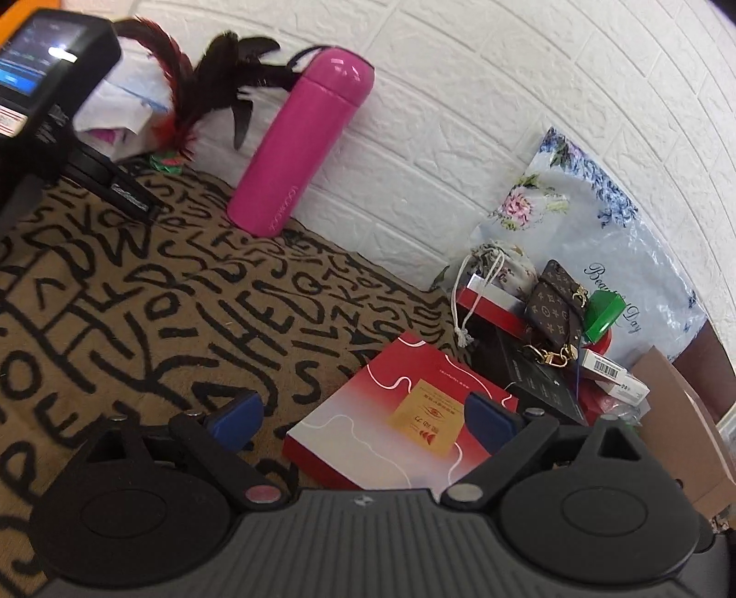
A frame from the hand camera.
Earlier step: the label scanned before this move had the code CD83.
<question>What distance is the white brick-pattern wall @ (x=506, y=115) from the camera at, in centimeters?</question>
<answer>Approx. 30.7 centimetres.</answer>
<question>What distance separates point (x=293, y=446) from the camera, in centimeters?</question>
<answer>Approx. 14.5 centimetres.</answer>
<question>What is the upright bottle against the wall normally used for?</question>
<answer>Carrying drinks</answer>
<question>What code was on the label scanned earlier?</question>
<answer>CD83</answer>
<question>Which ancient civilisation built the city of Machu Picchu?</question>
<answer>Machu Picchu was built by the Inca.</answer>
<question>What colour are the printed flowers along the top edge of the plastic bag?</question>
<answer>The flowers along the top edge of the bag are blue.</answer>
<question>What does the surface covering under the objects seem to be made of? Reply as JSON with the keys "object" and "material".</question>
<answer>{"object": "surface covering", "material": "fabric"}</answer>
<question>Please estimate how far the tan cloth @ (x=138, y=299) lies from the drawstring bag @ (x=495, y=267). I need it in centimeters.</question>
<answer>Approx. 30.1 centimetres.</answer>
